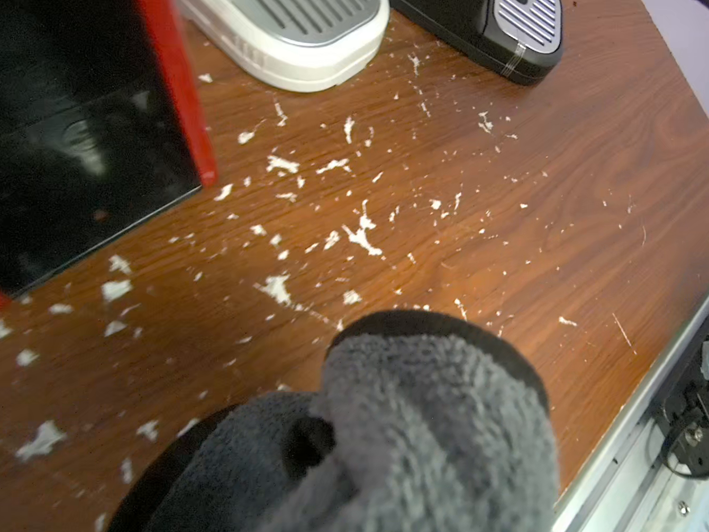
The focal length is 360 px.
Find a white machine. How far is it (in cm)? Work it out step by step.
Position in the image: (292, 7)
Edge pixels: (190, 19), (388, 19)
Span in the image = 388 - 190 = 198 px
Real span ~ 11.5 cm
Depth = focal length * real span / span in the image = 360 * 11.5 / 198 = 20.9 cm
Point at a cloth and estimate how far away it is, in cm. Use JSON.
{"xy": [388, 477], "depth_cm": 4.8}
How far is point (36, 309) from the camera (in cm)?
14.4
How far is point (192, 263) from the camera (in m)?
0.171
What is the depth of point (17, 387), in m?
0.136
